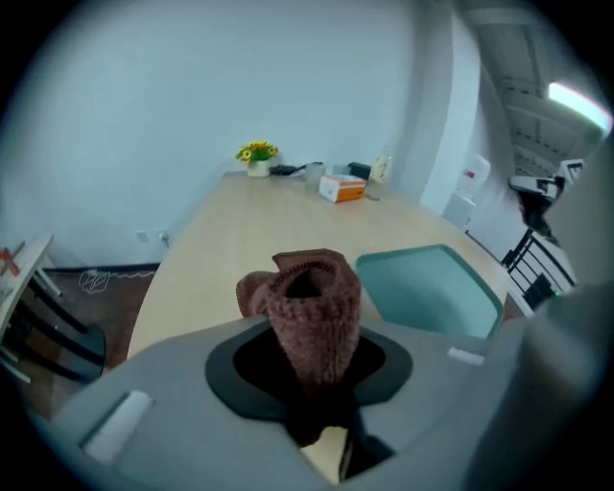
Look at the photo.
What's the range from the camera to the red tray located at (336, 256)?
not in view

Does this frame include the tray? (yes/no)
yes

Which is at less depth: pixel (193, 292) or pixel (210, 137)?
pixel (193, 292)

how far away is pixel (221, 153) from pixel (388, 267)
881 mm

